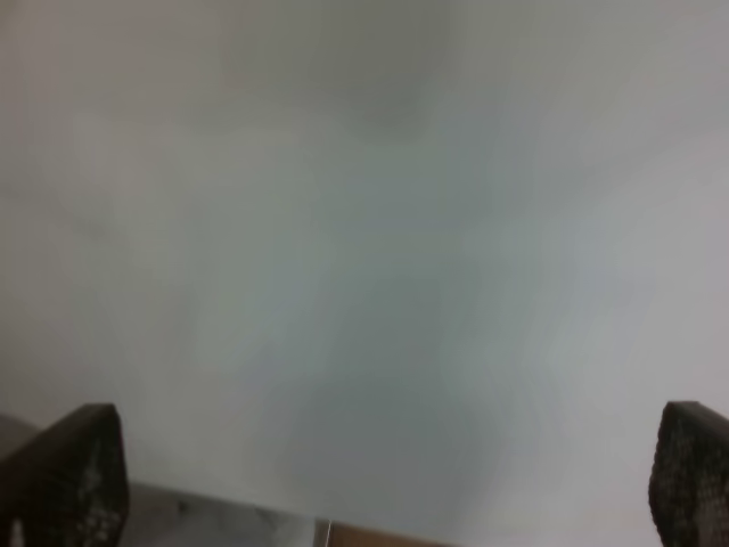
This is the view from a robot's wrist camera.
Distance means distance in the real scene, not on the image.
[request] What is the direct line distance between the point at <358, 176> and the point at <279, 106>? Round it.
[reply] My estimate is 4 centimeters.
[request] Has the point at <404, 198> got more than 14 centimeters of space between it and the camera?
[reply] Yes
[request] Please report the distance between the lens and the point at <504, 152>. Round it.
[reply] The point at <504, 152> sits about 26 centimeters away.
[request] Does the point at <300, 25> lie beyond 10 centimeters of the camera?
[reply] Yes
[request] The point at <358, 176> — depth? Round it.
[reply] Depth: 27 centimeters.
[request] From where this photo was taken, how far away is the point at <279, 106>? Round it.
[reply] Depth: 26 centimeters.
